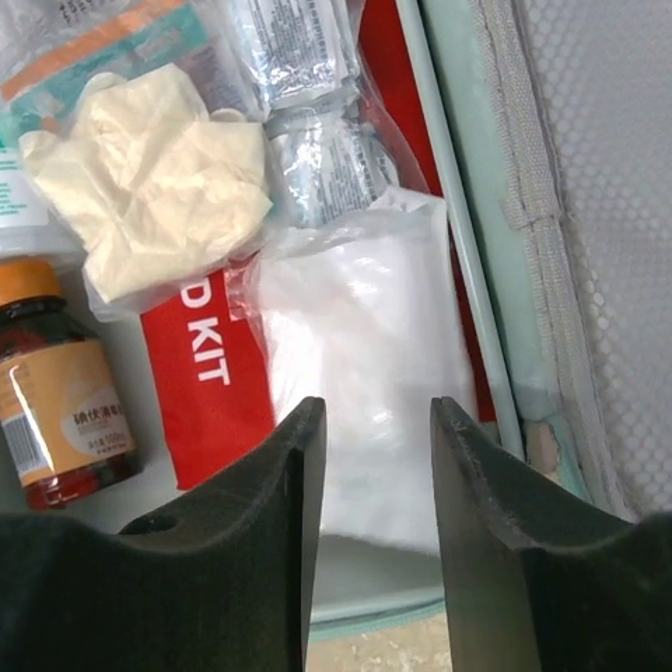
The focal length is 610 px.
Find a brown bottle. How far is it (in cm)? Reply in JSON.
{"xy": [48, 377], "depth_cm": 23.2}
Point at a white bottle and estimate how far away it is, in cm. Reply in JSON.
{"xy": [16, 231], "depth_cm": 23.0}
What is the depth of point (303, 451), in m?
0.106
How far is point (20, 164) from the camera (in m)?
0.229
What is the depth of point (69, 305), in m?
0.265
